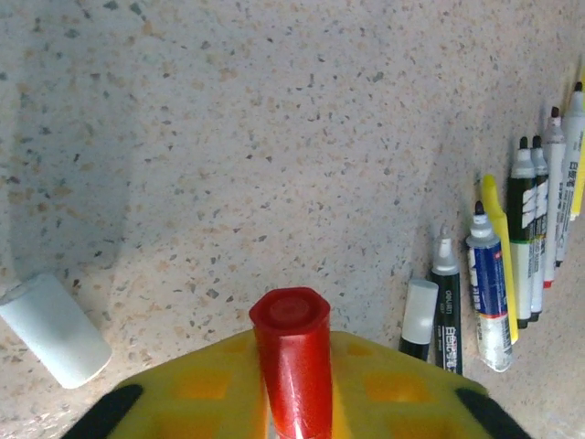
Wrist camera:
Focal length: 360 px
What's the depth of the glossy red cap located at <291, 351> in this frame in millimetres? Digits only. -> 74
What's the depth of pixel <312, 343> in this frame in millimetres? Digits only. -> 75
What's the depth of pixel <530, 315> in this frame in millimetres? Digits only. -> 254
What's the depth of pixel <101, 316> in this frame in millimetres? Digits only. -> 113
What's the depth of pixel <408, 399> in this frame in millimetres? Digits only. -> 69
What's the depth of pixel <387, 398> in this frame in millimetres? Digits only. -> 70
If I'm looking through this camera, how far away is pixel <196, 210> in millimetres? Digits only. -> 126
